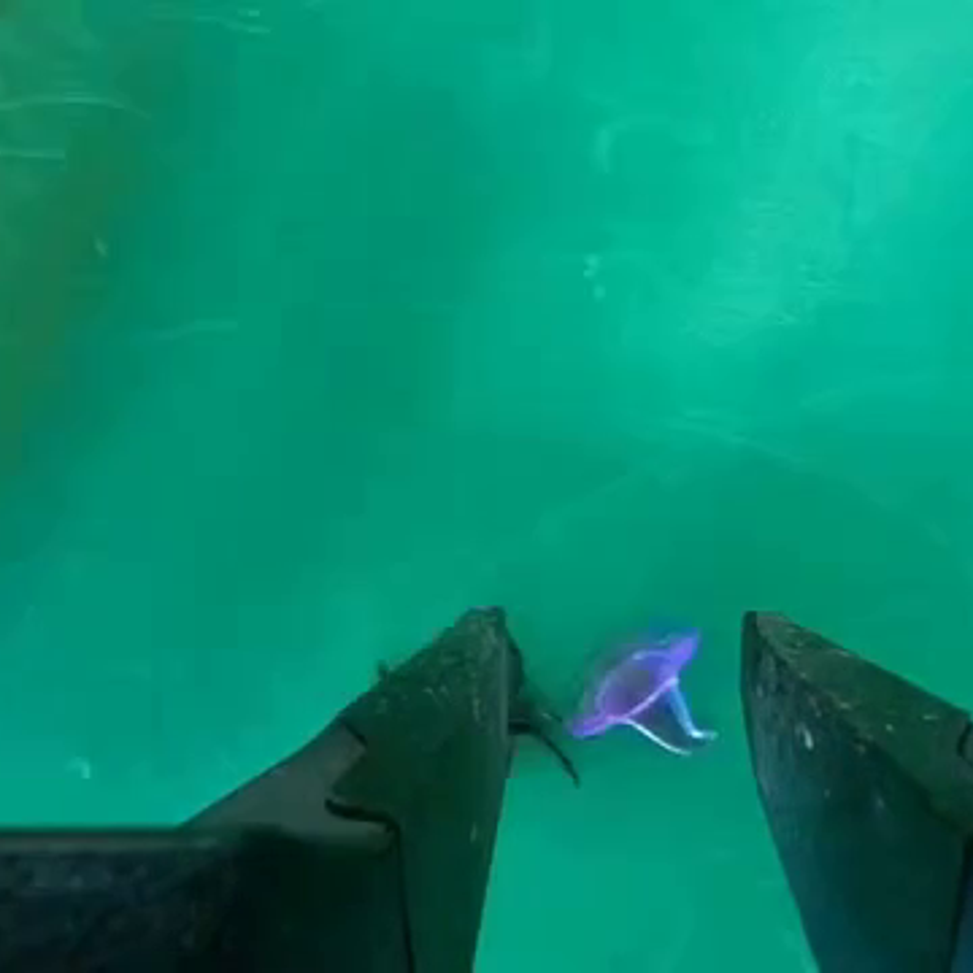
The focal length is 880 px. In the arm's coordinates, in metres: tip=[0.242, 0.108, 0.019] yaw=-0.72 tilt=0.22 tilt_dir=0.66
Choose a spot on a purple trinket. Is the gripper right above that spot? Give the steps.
Purple trinket: at (639, 687)
Where the gripper would land: (607, 597)
Gap right in the image ≈ 0.005 m
Gap up in the image ≈ -0.014 m
Image right, in the arm's axes = (cos(yaw), sin(yaw)) = (cos(-0.72), sin(-0.72)) = (0.752, -0.659)
Image up, in the arm's axes = (-sin(yaw), cos(yaw)) = (0.659, 0.752)
Move = gap right × image right + gap up × image up = 0.005 × (0.752, -0.659) + (-0.014) × (0.659, 0.752) = (-0.005, -0.014) m
Goal = tip + move = (0.242, 0.108) + (-0.005, -0.014) = (0.237, 0.094) m
Length of the move = √((-0.005)² + (-0.014)²) = 0.015 m
Lined up (within 0.02 m)? 0.015 < 0.02, so yes
